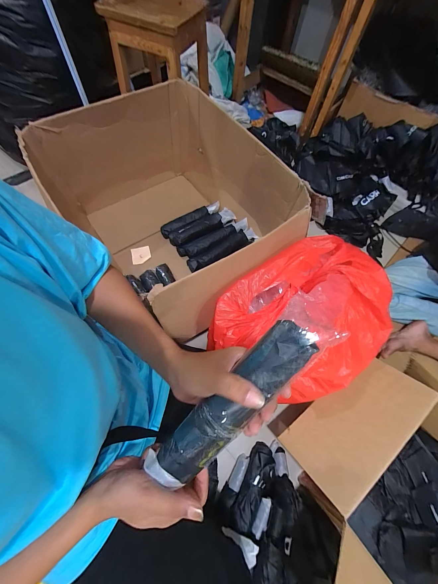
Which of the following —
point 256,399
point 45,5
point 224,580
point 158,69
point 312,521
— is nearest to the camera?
point 256,399

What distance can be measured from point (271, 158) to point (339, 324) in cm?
52.4

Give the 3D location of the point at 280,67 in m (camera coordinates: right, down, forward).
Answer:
(0.330, -1.211, 1.243)

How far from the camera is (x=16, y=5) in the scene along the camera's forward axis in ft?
2.166

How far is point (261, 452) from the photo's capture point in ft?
2.154

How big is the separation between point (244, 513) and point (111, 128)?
3.999ft

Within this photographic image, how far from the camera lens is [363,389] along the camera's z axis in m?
0.616

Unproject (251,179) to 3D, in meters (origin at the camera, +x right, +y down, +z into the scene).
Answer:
(0.121, -0.421, 0.863)

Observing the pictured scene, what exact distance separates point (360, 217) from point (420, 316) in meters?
0.476

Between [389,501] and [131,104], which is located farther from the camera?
[131,104]

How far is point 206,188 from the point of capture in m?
1.093

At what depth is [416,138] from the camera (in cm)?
94.5

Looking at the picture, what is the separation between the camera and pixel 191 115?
877 millimetres

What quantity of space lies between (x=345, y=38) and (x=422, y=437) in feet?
4.508

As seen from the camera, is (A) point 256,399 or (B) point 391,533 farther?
(B) point 391,533

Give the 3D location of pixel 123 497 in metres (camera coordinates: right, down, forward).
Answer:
(-0.112, 0.241, 0.270)

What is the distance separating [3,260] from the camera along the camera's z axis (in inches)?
8.06

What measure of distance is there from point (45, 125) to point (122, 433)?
0.816 meters

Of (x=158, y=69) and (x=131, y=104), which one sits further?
(x=158, y=69)

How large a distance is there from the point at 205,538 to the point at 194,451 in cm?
34.7

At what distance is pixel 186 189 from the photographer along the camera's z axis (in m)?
1.142

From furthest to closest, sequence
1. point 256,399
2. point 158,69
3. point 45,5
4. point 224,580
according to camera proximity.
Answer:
1. point 158,69
2. point 45,5
3. point 224,580
4. point 256,399

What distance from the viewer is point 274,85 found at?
1295mm
